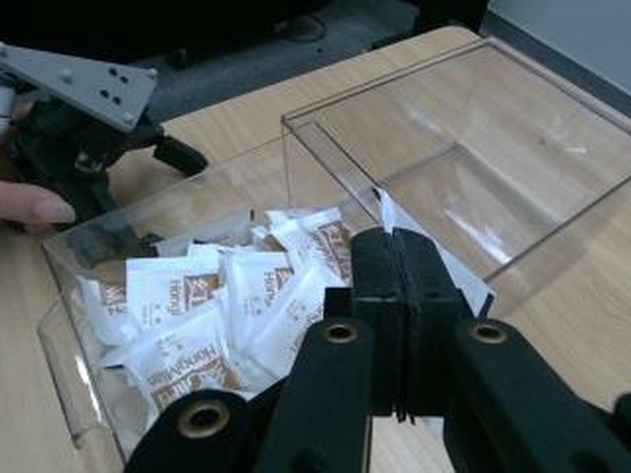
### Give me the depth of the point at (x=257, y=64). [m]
1.56 m

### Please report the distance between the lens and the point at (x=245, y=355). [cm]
23 cm

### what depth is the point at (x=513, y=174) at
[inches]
15 in

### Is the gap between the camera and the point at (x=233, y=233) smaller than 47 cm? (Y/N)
Y

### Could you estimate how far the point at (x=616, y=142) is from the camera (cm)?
27 cm

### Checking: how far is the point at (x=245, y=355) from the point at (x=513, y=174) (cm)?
29 cm

